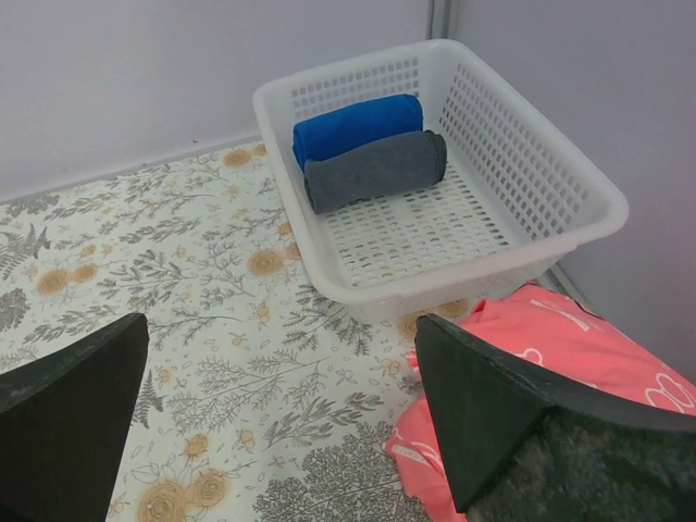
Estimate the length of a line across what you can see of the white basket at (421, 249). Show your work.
Actual span ≈ 26.6 cm
Edge pixels: (286, 210), (566, 138)
Span in pixels = √((566 − 286)² + (210 − 138)²) = 289 px
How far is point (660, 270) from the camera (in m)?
0.391
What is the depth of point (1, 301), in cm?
56.4
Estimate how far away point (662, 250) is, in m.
0.385
